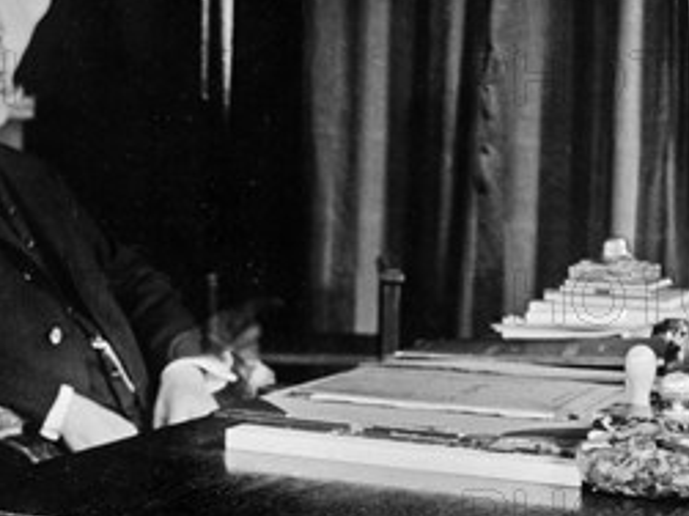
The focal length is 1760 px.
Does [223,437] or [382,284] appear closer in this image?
[223,437]

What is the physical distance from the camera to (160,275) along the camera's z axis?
3.98m

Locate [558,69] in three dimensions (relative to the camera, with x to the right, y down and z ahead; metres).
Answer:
(0.42, -0.37, 3.49)

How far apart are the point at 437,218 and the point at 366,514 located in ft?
6.40

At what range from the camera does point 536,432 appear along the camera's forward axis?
6.63 ft

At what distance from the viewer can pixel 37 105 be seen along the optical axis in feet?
13.1

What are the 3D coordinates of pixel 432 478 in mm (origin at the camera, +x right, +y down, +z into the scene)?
(94, 240, 1939)

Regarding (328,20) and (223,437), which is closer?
(223,437)

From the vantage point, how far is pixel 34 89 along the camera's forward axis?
13.0 ft

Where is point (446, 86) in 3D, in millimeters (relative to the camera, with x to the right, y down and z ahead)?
(209, -355, 3670)

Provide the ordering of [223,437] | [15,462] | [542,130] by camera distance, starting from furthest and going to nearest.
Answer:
[542,130], [15,462], [223,437]

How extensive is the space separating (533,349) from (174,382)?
4.36 feet

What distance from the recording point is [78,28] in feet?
13.3

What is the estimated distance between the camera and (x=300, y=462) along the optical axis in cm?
203

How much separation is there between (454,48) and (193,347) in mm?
867

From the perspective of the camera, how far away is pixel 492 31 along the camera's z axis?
3.58 metres

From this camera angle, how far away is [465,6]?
11.9ft

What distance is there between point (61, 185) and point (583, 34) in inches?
48.3

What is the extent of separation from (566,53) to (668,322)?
99cm

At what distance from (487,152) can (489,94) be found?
0.12 metres

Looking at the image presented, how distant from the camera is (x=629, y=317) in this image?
2.78m

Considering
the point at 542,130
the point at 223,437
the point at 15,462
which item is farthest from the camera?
the point at 542,130

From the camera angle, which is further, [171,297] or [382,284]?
[171,297]
